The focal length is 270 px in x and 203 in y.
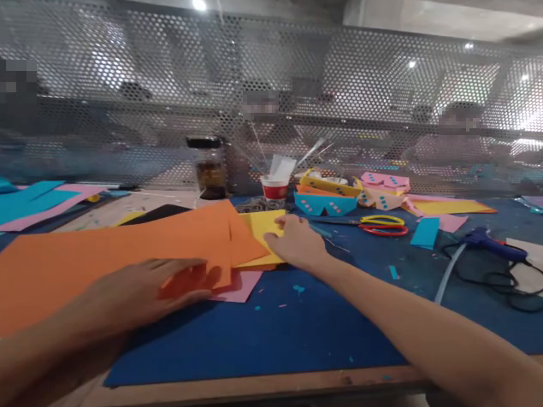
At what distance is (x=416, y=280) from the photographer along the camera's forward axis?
361 mm

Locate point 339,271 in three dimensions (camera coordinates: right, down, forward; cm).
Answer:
(8.0, 10.7, 30.7)

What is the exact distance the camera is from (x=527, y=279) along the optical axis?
0.335 meters

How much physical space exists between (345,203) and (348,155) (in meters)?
0.722

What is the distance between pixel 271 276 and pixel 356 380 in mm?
194

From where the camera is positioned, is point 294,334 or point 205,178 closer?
point 294,334

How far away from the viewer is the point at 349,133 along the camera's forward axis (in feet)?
4.809

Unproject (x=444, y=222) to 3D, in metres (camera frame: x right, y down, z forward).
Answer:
(0.393, 0.057, 0.542)

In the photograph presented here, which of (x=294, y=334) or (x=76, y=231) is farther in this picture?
(x=76, y=231)

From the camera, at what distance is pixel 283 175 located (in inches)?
25.90

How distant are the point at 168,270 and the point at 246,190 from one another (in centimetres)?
45.6

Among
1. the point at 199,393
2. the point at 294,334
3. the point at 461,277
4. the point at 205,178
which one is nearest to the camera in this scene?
the point at 199,393

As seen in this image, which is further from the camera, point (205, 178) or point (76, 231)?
point (205, 178)

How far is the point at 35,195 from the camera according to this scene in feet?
2.357

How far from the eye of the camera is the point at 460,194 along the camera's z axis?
731 mm

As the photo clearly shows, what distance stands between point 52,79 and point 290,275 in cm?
92.0

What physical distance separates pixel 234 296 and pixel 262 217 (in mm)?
241

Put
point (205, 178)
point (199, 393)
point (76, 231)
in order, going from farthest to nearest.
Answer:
point (205, 178)
point (76, 231)
point (199, 393)

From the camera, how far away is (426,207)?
626 millimetres

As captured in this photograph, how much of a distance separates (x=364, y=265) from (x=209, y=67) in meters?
0.621

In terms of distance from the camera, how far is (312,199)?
0.599 metres

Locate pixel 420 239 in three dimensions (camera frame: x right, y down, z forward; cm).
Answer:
(29.1, 9.3, 47.6)

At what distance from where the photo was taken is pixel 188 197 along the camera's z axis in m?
0.728
